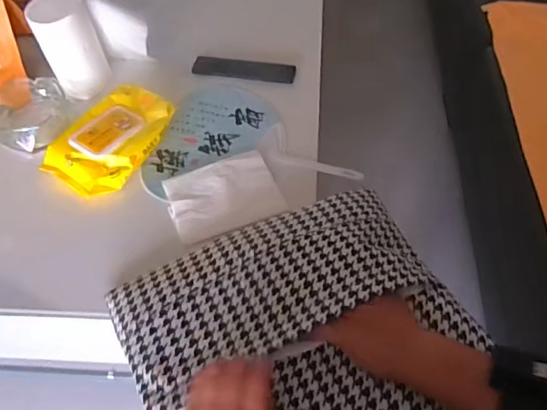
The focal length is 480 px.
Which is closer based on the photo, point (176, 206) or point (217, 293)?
point (217, 293)

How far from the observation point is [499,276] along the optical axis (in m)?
0.86

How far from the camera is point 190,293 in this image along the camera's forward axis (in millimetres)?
524

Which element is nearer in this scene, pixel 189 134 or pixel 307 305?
pixel 307 305

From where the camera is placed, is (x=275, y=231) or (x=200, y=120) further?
(x=200, y=120)

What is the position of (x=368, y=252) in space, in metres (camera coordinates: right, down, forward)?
(0.104, 0.052, 0.520)

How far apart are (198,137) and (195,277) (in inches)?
9.82

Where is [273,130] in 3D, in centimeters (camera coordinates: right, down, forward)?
(0.0, -11.1, 70.7)

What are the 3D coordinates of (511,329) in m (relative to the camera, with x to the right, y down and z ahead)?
(0.412, 0.215, 0.804)

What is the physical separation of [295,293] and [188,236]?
0.621 ft

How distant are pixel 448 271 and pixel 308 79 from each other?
2.507 ft

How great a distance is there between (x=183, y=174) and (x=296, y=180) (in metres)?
0.15

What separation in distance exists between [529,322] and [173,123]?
64.4cm

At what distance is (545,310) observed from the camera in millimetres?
706

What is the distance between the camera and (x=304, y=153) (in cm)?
68.1

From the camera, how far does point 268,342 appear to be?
46.1 cm

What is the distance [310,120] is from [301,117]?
14mm

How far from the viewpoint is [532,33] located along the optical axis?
108.4 centimetres

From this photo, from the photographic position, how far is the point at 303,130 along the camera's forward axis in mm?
701

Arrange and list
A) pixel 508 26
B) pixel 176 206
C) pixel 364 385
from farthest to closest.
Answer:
pixel 508 26 > pixel 176 206 > pixel 364 385

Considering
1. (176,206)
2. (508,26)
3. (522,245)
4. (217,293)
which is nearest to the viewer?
(217,293)

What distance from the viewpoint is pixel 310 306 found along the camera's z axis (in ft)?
1.57

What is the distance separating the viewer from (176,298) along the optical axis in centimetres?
52.4
